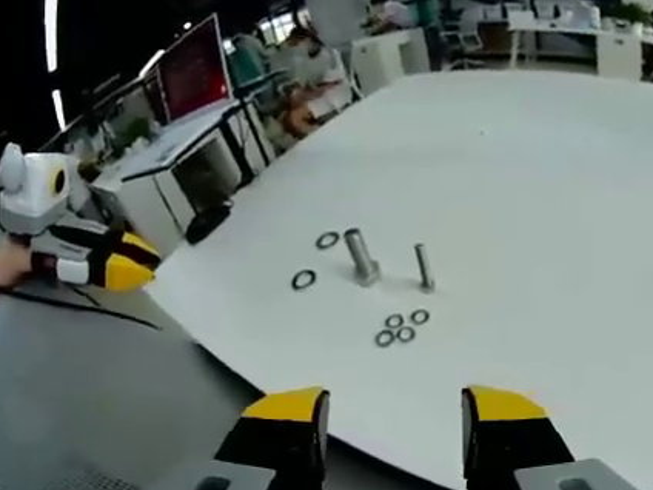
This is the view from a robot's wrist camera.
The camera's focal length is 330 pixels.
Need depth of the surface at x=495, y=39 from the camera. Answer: 3.629 m
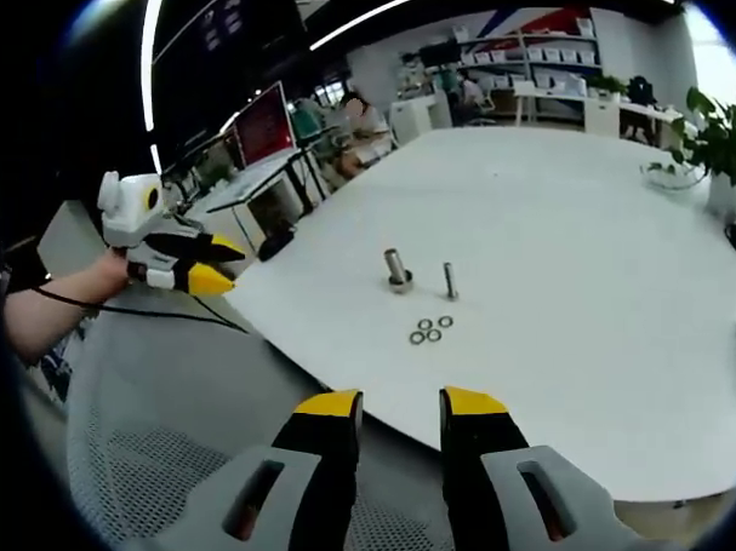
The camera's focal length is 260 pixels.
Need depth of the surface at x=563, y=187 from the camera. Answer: 0.426 m
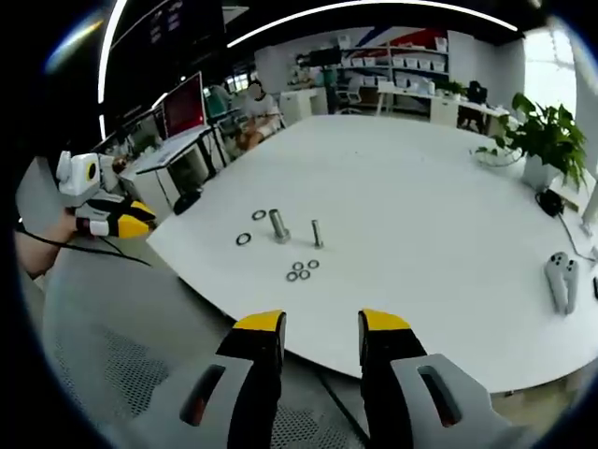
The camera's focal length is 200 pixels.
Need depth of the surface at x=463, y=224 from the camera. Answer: 0.327 m
